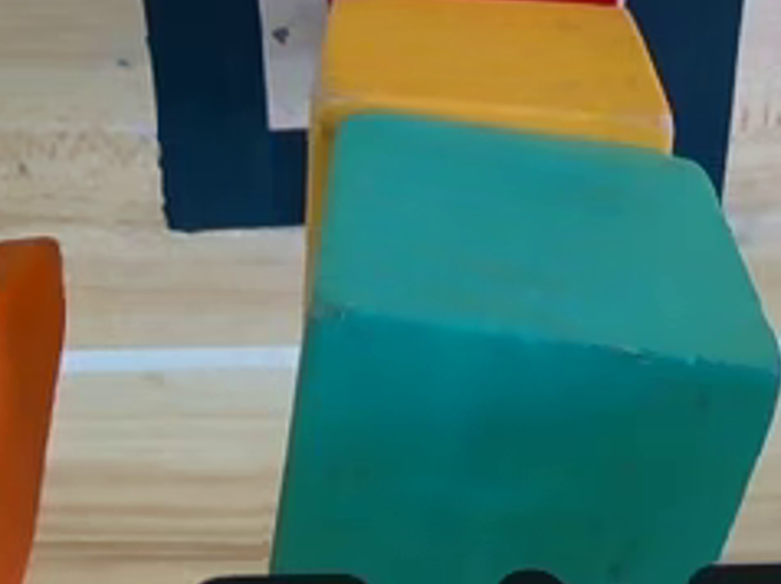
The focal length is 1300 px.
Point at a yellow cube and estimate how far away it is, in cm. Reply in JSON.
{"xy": [559, 70], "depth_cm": 14.9}
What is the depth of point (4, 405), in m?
0.12
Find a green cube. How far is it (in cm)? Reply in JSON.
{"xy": [539, 375], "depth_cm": 11.0}
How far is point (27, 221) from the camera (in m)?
0.24
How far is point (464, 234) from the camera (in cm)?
11.7
